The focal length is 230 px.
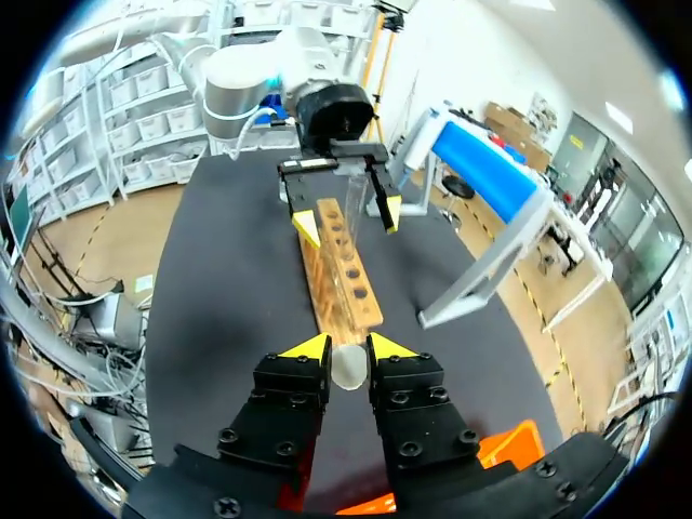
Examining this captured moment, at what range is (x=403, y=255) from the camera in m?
0.463

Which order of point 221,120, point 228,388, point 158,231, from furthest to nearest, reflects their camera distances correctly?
point 158,231 → point 221,120 → point 228,388

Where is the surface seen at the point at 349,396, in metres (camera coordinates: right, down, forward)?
(-0.001, 0.196, 0.267)

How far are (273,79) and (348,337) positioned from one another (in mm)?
406

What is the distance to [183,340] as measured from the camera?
26.4 cm

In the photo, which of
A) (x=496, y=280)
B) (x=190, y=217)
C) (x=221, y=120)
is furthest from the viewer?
(x=190, y=217)

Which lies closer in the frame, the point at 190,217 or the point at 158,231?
the point at 190,217

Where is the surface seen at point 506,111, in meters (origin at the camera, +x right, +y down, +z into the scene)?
(2.136, -1.927, 2.129)

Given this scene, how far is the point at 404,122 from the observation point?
2389 millimetres

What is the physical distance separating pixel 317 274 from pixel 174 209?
6.051 feet

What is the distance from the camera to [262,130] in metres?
1.852

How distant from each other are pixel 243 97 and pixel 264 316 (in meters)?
0.335

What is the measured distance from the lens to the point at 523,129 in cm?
241.9

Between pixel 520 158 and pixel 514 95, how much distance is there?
2.033 metres

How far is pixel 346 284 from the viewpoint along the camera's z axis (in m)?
0.289

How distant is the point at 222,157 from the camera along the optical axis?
63.9cm

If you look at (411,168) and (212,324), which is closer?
(212,324)

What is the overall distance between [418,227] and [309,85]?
0.405m

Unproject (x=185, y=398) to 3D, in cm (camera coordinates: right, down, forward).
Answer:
(-23.3, 20.6, 20.7)

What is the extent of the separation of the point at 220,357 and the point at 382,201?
1.016 ft

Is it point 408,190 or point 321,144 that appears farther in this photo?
point 408,190

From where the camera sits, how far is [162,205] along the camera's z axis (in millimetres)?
1462

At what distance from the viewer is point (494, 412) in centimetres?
25.4
